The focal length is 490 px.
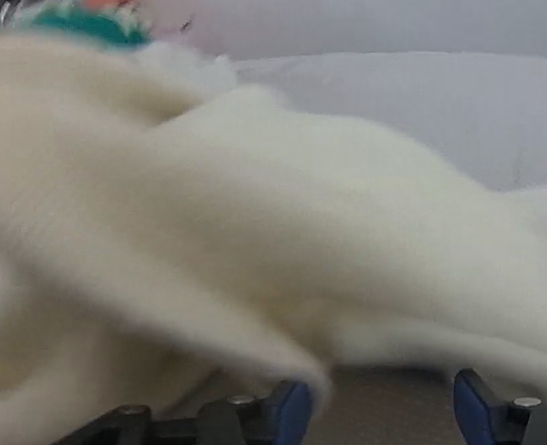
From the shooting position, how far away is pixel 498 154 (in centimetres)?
39.5

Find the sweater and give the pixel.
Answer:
(241, 208)

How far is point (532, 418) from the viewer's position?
77mm

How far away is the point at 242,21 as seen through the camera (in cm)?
167.4

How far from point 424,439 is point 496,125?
1.149ft

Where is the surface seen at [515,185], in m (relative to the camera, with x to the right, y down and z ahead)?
(0.181, -0.030, 0.346)

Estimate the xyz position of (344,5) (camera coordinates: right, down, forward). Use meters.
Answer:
(0.198, -0.695, 1.484)

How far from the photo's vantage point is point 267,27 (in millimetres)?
1639

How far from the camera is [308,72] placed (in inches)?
28.56

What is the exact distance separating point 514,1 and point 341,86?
37.67 inches

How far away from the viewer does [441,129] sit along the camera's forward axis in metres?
0.463

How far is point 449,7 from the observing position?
1333 mm

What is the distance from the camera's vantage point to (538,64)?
0.581 metres

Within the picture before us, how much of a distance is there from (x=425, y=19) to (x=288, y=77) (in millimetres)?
887
